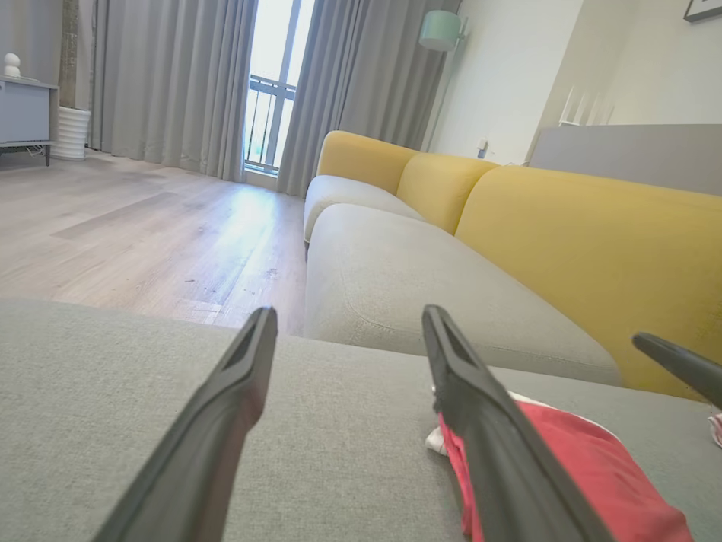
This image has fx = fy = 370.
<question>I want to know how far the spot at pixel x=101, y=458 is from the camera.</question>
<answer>7.8in.</answer>
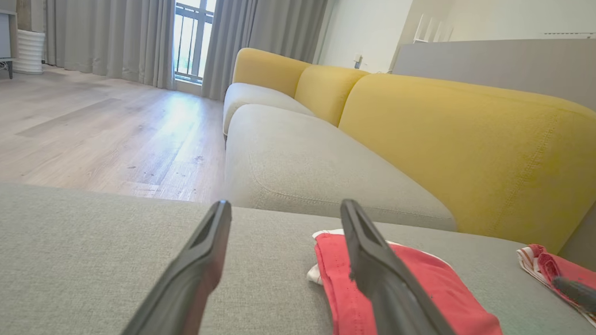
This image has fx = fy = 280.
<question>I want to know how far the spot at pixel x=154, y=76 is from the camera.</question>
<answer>127.0in.</answer>
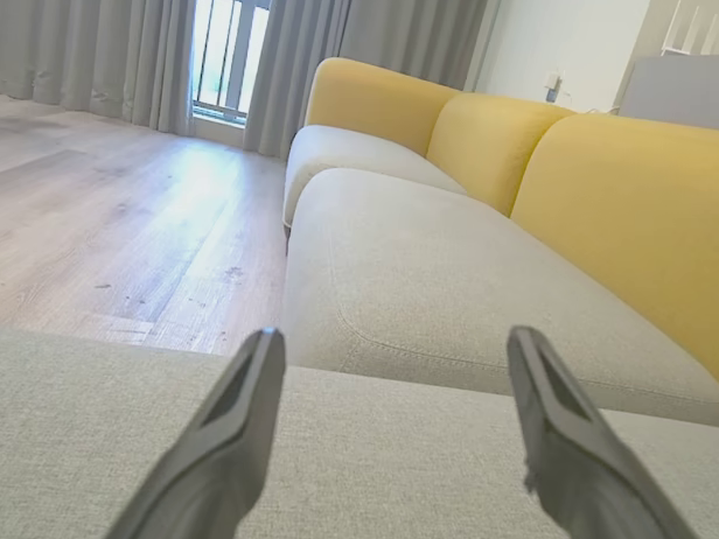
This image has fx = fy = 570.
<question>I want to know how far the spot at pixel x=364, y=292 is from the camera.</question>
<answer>27.6in.</answer>
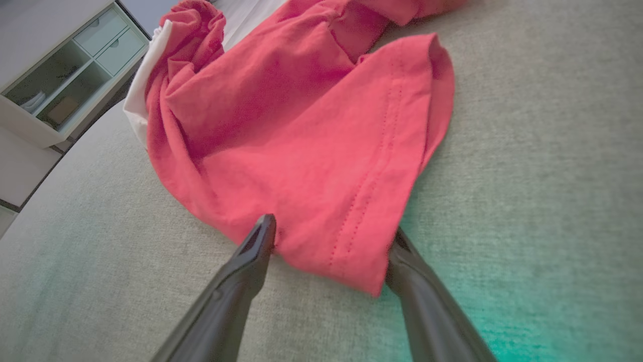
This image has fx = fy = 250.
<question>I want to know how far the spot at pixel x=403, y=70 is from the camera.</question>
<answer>4.4in.</answer>
